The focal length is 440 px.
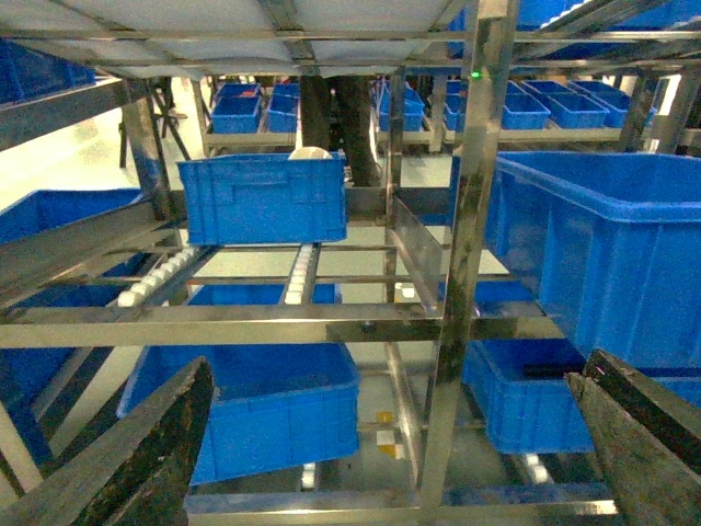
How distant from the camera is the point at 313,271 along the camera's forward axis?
79.1cm

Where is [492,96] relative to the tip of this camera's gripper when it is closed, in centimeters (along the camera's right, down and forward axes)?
(12.5, -20.3, 34.9)

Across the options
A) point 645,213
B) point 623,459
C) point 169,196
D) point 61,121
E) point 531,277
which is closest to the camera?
point 623,459

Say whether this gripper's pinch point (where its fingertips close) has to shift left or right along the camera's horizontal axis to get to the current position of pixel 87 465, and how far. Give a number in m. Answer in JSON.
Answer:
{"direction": "left", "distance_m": 0.051}

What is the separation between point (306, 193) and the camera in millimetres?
848

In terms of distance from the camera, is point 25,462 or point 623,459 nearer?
point 623,459

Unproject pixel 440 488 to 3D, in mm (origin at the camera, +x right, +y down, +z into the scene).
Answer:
(135, 361, 747)

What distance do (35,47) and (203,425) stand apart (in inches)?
34.45

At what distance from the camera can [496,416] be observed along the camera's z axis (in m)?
0.88

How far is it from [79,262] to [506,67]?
32.07 inches

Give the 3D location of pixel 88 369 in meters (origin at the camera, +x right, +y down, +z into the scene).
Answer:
(-0.517, 0.181, 0.838)

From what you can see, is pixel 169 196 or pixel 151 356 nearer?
pixel 151 356

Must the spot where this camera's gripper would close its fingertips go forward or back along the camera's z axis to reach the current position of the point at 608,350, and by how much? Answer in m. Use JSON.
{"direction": "forward", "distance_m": 0.340}

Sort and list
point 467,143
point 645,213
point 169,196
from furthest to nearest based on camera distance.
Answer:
point 169,196 > point 467,143 > point 645,213

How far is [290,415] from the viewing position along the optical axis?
80.0cm

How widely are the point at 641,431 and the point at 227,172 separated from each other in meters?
0.83

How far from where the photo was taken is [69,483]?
6.5 centimetres

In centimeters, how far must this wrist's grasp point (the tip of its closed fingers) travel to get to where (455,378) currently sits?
56.9

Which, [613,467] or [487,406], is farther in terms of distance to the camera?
[487,406]

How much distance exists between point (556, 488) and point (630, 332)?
0.52 meters

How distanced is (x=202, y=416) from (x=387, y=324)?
0.49 metres

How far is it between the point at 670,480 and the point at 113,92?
1187mm

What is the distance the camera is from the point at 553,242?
524mm

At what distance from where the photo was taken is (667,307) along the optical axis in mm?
420

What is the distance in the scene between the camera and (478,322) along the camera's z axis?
22.91 inches

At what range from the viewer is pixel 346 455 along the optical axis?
85.9 cm

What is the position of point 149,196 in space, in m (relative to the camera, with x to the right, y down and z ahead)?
(-0.567, -0.210, 1.188)
